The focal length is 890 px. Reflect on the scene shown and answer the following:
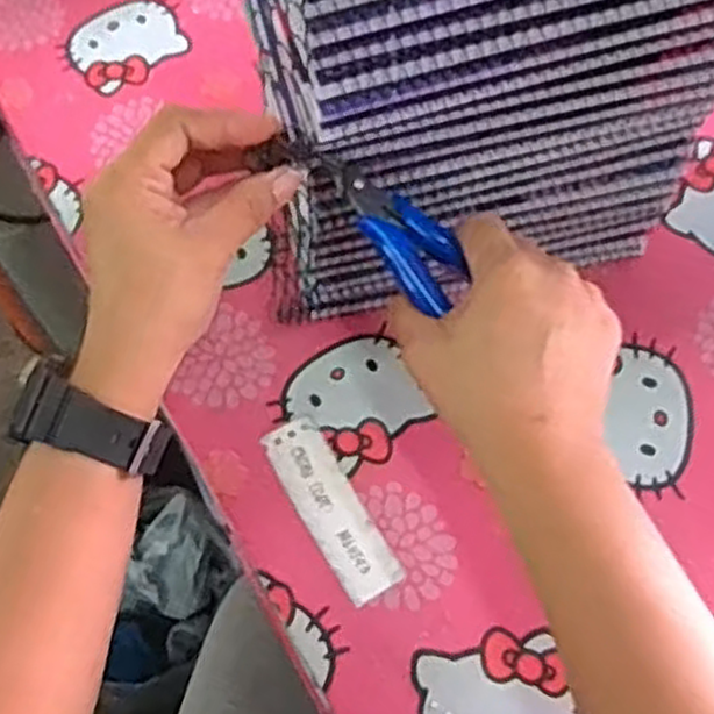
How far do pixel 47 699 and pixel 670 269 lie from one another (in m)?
0.407

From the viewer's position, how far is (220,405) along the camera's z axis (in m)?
0.498

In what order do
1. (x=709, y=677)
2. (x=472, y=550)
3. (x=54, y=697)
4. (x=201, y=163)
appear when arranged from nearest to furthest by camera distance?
1. (x=709, y=677)
2. (x=54, y=697)
3. (x=201, y=163)
4. (x=472, y=550)

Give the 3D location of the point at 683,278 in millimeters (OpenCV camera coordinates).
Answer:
(188, -44, 530)

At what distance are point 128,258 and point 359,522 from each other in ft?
0.629

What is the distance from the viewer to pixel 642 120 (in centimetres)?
43.4

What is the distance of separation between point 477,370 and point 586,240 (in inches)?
7.34

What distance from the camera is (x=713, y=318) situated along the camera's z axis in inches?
20.38

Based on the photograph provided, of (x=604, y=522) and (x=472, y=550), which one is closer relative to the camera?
(x=604, y=522)

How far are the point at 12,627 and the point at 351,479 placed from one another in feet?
0.650

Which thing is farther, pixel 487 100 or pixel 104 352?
pixel 487 100

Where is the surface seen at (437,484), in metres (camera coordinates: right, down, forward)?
(0.043, 0.069, 0.472)

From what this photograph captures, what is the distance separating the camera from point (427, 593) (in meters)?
0.445

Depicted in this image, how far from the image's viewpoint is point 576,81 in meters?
0.397

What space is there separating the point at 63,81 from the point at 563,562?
47.7 cm

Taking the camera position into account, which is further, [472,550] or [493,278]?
[472,550]

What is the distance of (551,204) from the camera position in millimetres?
476

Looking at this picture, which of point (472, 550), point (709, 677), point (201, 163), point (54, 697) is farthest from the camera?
point (472, 550)

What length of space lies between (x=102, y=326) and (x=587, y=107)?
235mm

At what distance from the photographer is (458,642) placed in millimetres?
431

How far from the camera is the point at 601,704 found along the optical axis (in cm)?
31.7

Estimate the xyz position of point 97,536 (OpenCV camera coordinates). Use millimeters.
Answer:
(-106, 74, 353)

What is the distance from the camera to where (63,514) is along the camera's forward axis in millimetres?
344
